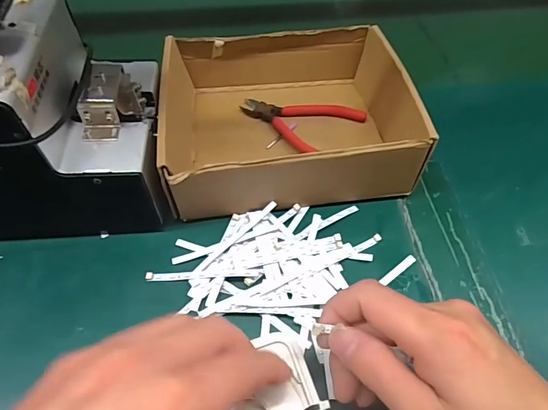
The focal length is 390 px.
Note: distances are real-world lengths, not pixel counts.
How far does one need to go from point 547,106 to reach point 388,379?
3.474 feet

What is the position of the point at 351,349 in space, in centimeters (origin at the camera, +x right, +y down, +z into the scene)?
(4.0, 7.5, 20.5)

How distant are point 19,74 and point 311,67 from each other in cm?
29.1

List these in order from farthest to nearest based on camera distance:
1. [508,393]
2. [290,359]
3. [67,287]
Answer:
[67,287], [290,359], [508,393]

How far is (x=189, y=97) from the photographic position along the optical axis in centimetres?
41.7

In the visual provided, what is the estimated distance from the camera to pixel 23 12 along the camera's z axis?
26.0cm

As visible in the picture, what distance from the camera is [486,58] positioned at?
1.02m

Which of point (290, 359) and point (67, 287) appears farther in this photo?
point (67, 287)

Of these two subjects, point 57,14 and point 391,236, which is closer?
point 57,14

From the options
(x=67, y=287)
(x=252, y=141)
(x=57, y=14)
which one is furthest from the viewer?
(x=252, y=141)

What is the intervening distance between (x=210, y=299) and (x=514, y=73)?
106.0 cm

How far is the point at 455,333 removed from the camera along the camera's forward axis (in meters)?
0.18

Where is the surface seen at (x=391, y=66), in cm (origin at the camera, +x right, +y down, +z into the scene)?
(11.0, -13.0, 36.8)

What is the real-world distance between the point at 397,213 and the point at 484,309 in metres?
0.10

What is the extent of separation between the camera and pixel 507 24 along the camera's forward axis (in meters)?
0.95

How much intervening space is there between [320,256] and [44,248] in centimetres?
23.1

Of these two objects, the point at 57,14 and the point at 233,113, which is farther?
the point at 233,113

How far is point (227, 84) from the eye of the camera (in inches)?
16.91

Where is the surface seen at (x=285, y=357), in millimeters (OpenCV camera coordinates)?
(7, 94, 244)

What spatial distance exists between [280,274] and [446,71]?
991 mm

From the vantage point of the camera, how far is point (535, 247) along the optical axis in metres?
0.34

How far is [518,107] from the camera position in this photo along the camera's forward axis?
104.2cm

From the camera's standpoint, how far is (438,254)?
0.33 m
